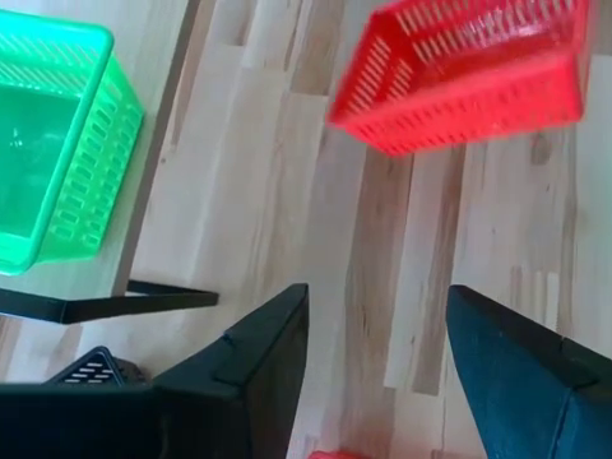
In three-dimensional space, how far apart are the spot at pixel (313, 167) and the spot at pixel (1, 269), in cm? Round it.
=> 25
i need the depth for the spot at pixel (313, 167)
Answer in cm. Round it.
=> 38
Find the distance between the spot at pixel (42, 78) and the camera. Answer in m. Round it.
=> 0.25
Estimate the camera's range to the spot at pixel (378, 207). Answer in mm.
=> 360
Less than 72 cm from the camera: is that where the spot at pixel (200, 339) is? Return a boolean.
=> True
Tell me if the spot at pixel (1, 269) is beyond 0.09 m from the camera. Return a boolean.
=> True
